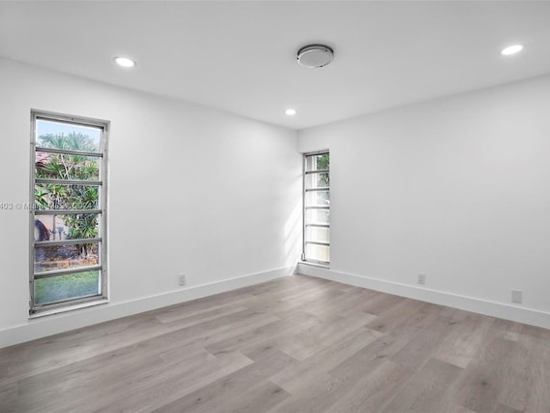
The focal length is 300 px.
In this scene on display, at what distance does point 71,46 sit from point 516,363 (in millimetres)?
4494

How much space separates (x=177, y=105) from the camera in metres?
3.83

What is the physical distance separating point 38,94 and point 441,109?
4.47 m

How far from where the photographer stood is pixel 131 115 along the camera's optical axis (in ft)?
11.3

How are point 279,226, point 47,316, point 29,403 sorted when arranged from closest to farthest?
point 29,403
point 47,316
point 279,226

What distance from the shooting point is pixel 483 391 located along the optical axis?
2015mm

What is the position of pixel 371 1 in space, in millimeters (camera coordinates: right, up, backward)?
(639, 1357, -1958)

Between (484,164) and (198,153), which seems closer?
(484,164)

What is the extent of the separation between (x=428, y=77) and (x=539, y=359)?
2.77 m

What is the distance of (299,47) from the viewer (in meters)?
2.53

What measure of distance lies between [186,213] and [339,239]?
2.45 m

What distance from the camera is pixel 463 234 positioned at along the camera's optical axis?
11.7 feet

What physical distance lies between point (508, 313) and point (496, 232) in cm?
89

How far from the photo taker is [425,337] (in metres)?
2.81

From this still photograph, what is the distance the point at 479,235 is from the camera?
11.3ft

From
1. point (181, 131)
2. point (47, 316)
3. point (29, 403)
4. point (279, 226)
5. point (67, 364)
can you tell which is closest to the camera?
point (29, 403)

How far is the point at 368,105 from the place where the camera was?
403 centimetres

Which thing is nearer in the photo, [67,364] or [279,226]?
[67,364]

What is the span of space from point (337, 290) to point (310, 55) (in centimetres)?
316

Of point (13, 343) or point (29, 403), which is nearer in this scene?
point (29, 403)

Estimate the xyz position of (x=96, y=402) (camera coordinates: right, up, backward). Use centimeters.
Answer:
(-115, -126, -193)

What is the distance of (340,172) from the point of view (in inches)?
190

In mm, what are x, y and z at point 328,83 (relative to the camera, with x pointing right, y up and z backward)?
(601, 1369, -3306)
